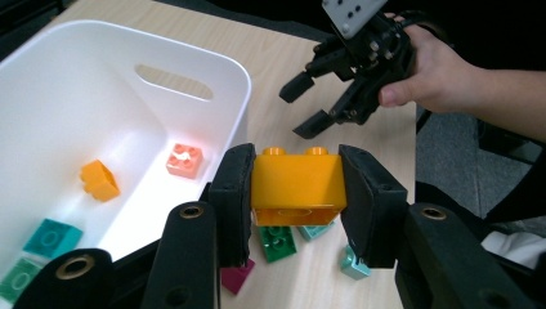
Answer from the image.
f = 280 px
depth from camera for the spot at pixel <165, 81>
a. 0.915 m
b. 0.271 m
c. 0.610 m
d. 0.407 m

d. 0.407 m

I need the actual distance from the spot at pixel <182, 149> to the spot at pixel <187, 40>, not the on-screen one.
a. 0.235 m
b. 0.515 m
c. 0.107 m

a. 0.235 m

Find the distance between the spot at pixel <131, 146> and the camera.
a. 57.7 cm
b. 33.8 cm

b. 33.8 cm

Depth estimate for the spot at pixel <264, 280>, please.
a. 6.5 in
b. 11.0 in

b. 11.0 in

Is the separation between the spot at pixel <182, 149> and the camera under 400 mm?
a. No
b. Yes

b. Yes

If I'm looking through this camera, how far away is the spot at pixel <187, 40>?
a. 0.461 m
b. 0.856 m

a. 0.461 m

